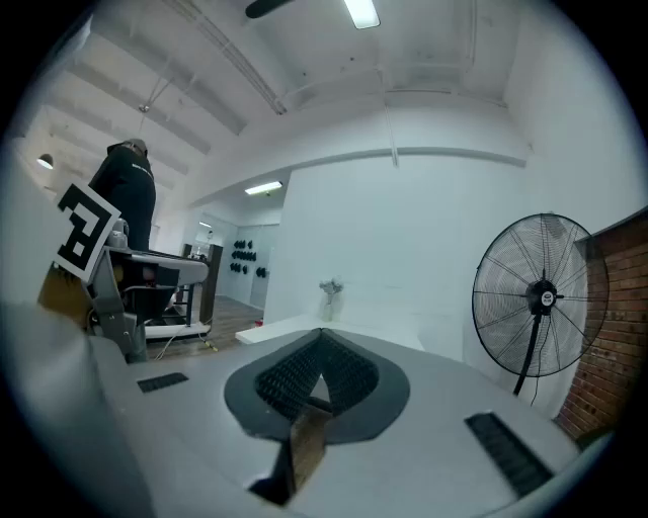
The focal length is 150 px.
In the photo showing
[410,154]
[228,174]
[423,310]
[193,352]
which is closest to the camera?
[423,310]

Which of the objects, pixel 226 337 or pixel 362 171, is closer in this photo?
pixel 362 171

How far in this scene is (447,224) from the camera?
0.85m

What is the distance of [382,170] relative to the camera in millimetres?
1115

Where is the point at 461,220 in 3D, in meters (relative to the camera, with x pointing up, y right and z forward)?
(0.250, 0.929, 0.816)

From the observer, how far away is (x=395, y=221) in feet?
3.30

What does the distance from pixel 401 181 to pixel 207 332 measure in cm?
295.1

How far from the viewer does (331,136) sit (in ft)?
4.43

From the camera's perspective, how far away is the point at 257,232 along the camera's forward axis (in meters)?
4.28

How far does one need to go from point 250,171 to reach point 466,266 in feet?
8.16

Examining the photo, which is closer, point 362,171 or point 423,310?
point 423,310

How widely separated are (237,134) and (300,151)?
221.6 centimetres

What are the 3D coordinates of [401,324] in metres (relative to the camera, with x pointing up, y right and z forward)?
(-0.427, 0.490, 0.864)

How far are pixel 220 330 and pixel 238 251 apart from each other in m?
2.98

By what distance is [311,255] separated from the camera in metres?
1.22

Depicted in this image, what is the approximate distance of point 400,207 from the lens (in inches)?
39.65

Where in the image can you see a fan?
(537, 303)

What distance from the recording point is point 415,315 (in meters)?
0.84
